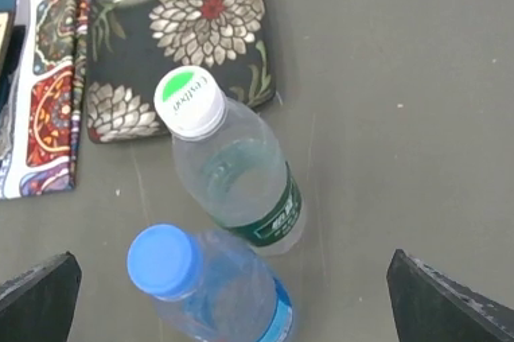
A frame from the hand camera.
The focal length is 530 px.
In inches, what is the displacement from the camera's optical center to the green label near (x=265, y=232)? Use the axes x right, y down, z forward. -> (0.5, 1.1, 14.2)
